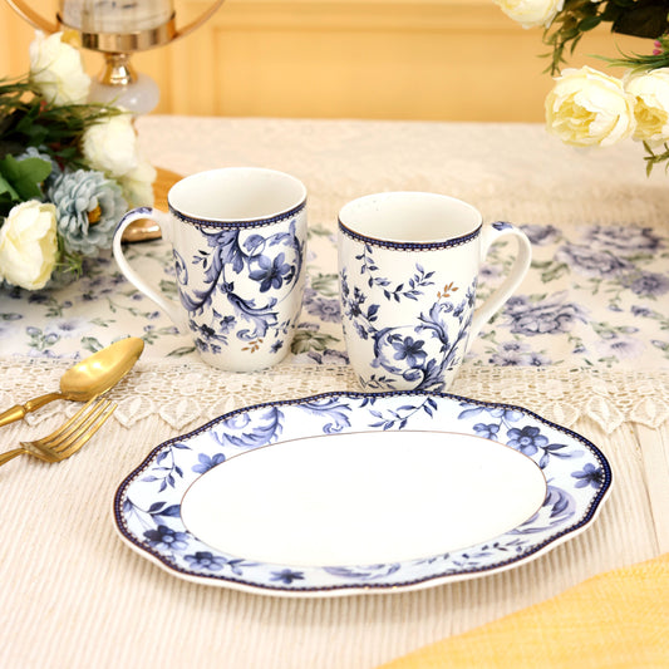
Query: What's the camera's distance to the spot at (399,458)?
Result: 29 inches.
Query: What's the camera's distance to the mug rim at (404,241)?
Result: 30 inches.
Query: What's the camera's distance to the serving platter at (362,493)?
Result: 28 inches.
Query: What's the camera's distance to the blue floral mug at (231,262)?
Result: 31 inches.
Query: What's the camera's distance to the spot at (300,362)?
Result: 34 inches.
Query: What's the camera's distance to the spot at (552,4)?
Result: 34 inches.
